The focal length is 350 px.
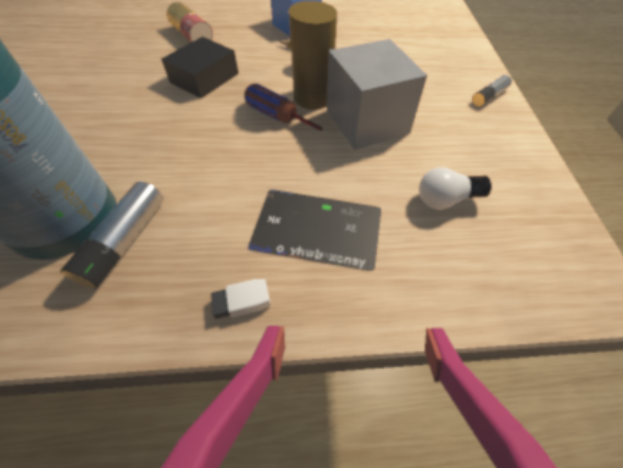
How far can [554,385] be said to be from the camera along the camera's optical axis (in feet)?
2.753

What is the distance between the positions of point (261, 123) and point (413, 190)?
146mm

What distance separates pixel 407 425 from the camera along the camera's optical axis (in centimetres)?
80.5

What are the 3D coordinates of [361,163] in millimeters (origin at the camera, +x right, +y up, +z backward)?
(43, 59, -279)

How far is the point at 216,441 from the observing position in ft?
0.402

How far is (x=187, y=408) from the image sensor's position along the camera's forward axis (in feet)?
2.760

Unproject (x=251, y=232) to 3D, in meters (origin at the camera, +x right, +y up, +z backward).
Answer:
(-0.040, 0.002, -0.243)

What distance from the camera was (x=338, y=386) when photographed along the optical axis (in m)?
0.855

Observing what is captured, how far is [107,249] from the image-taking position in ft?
0.712

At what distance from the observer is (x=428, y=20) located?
0.414 meters

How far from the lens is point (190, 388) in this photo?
0.864 m

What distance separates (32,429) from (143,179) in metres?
0.865
